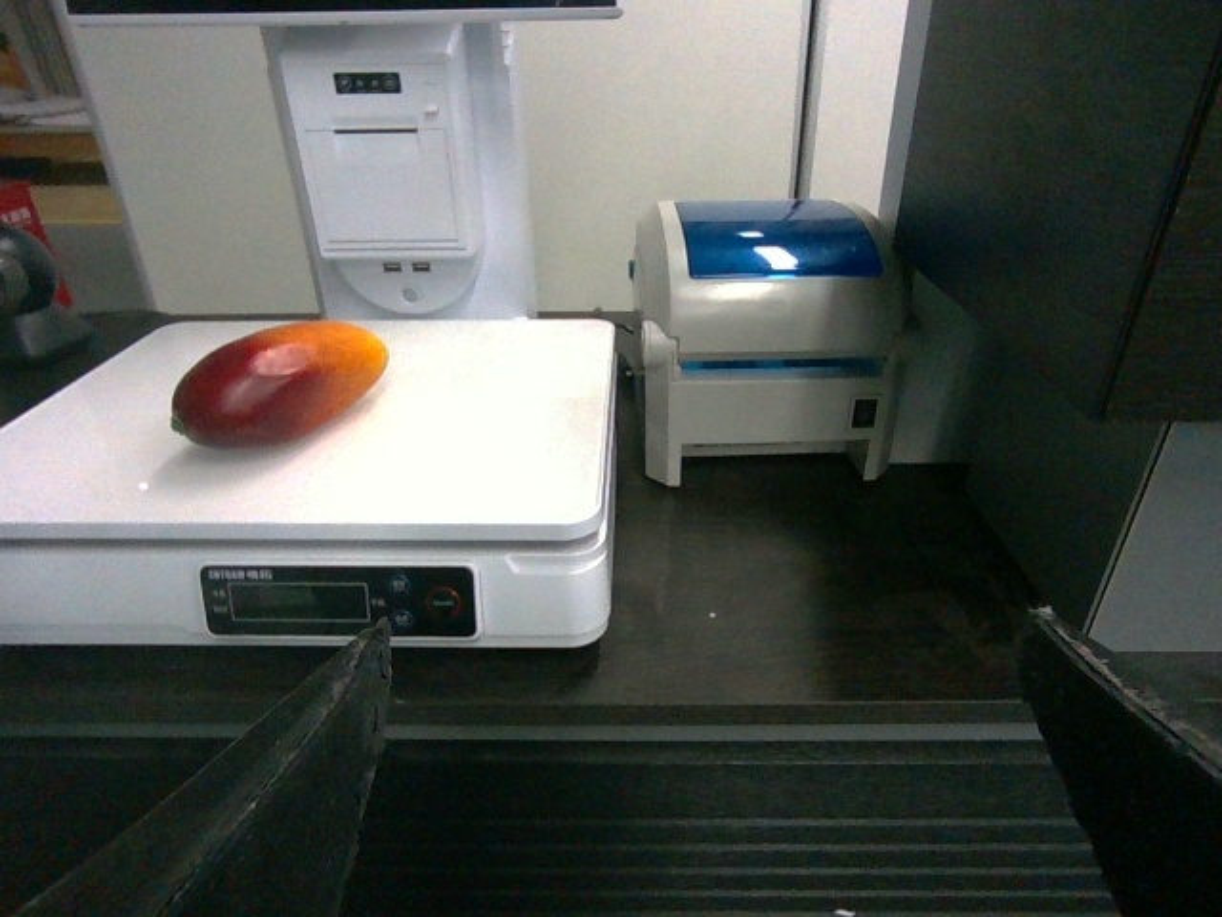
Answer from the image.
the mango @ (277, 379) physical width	6.0 centimeters
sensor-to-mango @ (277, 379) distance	39.1 centimeters
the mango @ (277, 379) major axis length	11.4 centimeters
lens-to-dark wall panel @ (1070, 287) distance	29.6 centimeters
